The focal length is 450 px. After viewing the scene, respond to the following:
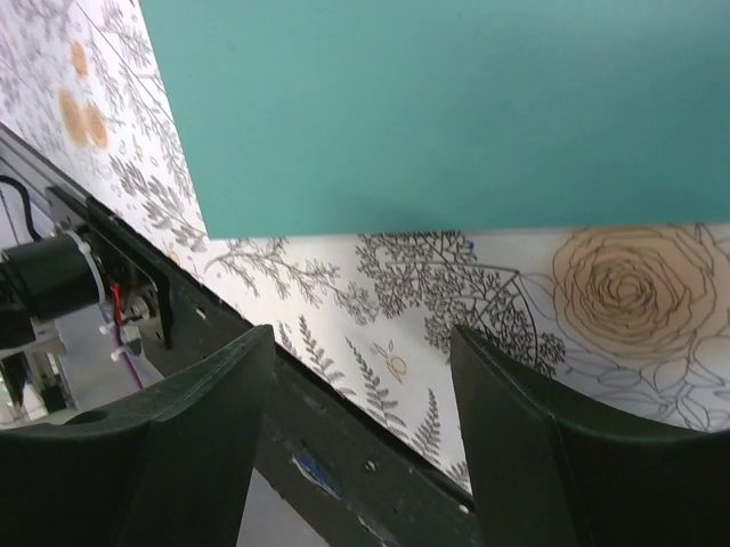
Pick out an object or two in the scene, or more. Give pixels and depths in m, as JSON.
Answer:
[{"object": "black rail", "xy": [298, 439], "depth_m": 0.260}]

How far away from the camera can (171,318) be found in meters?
0.33

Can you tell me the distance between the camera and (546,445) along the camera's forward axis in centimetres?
7.1

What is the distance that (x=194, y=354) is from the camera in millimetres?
321

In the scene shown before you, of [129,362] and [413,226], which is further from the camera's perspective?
[129,362]

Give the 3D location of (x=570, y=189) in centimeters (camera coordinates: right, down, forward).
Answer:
(5.0, -2.2, 10.8)

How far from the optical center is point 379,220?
0.505ft

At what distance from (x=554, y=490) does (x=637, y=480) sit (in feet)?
0.07

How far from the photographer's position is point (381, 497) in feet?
0.73

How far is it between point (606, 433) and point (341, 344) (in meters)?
0.14

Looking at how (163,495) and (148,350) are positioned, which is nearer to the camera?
(163,495)

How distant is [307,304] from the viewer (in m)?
0.20

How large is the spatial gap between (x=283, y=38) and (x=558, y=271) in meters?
0.12

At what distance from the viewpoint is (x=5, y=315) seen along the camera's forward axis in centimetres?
29.7

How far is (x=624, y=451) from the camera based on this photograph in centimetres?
4.9

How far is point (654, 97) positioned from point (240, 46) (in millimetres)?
136

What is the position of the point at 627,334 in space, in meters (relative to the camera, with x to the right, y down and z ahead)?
(0.068, 0.014, 0.115)

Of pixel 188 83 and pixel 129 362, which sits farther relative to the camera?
pixel 129 362
